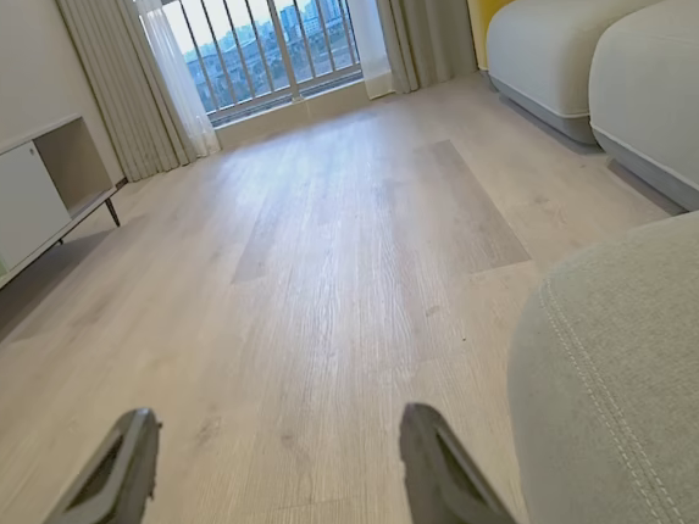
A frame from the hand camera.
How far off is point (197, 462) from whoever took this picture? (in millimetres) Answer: Roughly 945 mm from the viewpoint.
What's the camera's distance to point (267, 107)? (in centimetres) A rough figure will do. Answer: Around 371 cm.
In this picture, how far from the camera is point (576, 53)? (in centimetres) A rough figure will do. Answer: Point (576, 53) sits about 169 cm away.
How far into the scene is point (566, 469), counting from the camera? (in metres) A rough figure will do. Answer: Roughly 0.33 m from the viewpoint.
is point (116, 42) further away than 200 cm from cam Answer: Yes
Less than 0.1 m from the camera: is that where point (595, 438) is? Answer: No
